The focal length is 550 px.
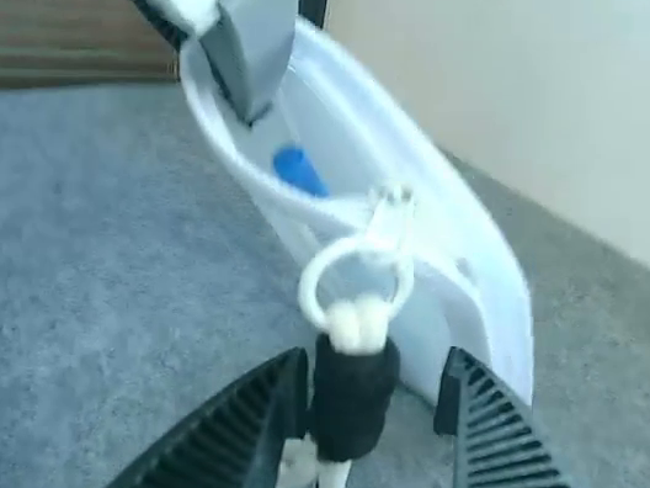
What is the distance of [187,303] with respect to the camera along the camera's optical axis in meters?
0.328

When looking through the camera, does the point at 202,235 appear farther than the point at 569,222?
No

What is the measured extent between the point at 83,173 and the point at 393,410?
295mm

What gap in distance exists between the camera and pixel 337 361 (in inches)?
4.53

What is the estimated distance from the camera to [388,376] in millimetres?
117

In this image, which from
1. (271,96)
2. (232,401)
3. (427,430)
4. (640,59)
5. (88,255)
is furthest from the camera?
(640,59)

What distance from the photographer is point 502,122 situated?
570 millimetres

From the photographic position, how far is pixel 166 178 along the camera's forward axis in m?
0.445

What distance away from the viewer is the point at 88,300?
1.036 ft

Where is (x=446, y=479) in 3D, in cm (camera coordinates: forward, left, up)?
(25.4, -5.6, -10.9)

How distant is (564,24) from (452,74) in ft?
0.443

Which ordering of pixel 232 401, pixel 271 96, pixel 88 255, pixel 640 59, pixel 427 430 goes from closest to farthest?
pixel 232 401 → pixel 271 96 → pixel 427 430 → pixel 88 255 → pixel 640 59

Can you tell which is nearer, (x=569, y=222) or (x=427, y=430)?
(x=427, y=430)

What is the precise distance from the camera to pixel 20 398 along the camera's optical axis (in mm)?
255

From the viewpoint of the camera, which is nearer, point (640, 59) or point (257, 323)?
point (257, 323)

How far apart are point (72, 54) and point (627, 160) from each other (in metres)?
0.571

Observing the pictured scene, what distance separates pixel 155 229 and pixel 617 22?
40.9 cm

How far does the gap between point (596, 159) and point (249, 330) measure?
0.364 metres

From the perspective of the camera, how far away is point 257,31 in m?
0.135

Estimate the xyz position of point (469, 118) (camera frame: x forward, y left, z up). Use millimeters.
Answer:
(601, -157, 136)

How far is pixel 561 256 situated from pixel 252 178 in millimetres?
376

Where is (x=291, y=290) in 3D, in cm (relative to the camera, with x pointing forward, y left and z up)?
(35.5, 2.2, -3.0)

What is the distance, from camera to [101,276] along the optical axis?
33.4 cm
